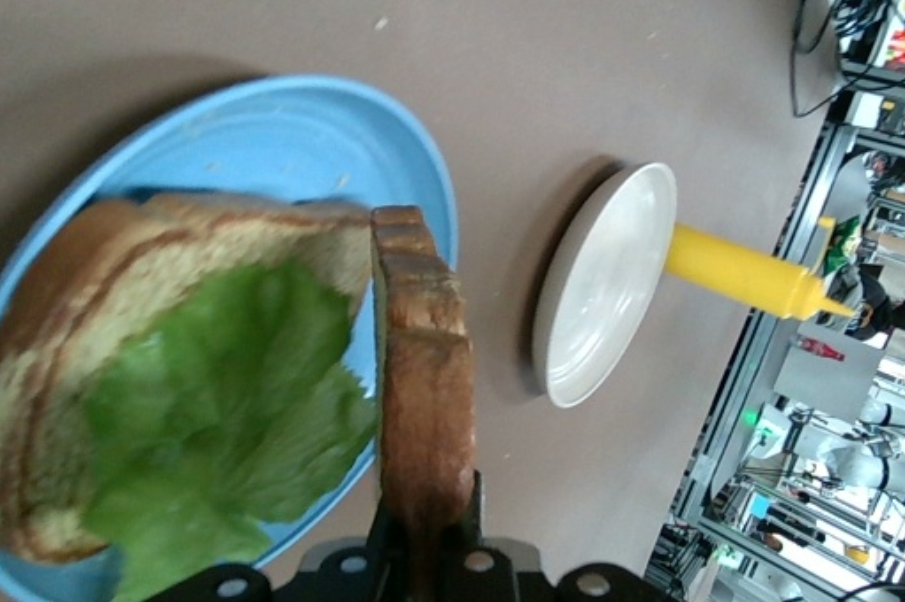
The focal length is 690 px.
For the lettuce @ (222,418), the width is 8.6 cm.
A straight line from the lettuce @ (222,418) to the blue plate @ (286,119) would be 10.0 cm long.
